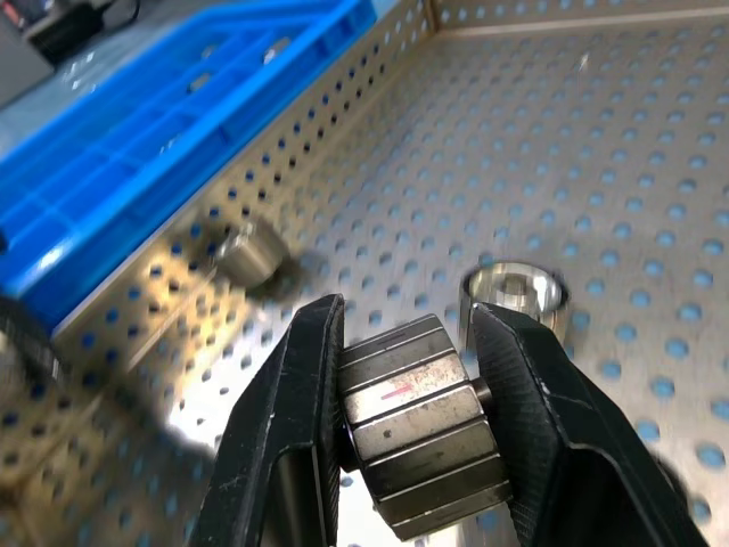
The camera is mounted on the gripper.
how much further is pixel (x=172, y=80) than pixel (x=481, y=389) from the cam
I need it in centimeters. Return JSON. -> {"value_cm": 34}
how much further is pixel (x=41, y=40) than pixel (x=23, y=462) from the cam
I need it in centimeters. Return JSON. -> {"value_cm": 65}
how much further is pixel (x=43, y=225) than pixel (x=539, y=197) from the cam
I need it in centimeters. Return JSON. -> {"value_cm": 9}
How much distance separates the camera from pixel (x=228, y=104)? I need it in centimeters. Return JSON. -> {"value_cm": 26}
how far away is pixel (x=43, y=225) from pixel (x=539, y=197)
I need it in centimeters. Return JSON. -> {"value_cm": 31}
